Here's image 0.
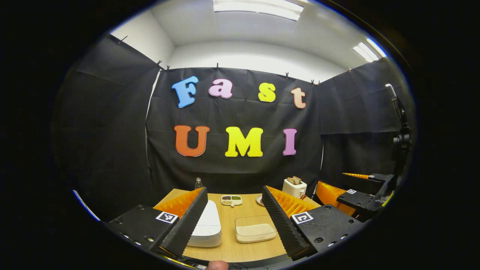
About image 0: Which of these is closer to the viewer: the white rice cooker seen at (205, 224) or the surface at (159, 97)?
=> the white rice cooker seen at (205, 224)
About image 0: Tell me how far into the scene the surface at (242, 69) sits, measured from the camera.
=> approximately 108.3cm
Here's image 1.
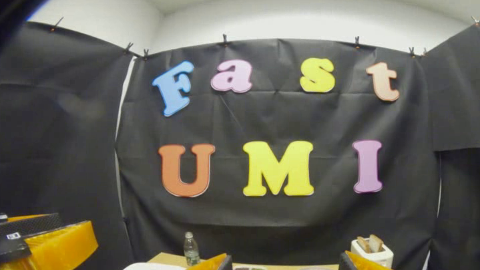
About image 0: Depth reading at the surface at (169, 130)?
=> approximately 94.2cm
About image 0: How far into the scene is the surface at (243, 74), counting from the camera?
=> approximately 107.5cm
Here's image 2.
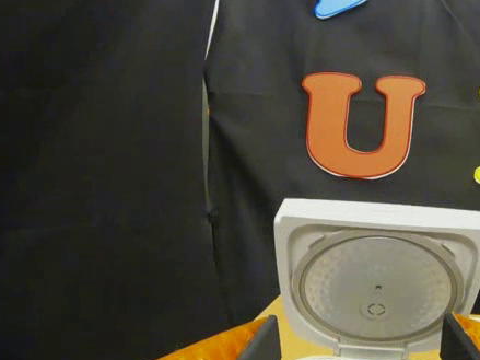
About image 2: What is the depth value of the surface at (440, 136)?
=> approximately 73.7cm
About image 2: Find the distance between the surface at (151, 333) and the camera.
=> approximately 86.9cm
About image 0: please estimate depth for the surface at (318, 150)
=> approximately 103.0cm
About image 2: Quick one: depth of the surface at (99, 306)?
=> approximately 76.5cm
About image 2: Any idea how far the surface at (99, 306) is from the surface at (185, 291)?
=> approximately 28.0cm
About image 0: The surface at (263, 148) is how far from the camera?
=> approximately 104.9cm
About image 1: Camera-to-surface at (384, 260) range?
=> approximately 49.5cm
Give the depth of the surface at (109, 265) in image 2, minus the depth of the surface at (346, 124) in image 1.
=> -27.3cm
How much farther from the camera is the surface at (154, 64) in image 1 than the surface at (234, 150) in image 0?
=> 27.2cm
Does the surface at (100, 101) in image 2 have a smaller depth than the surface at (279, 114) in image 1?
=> yes
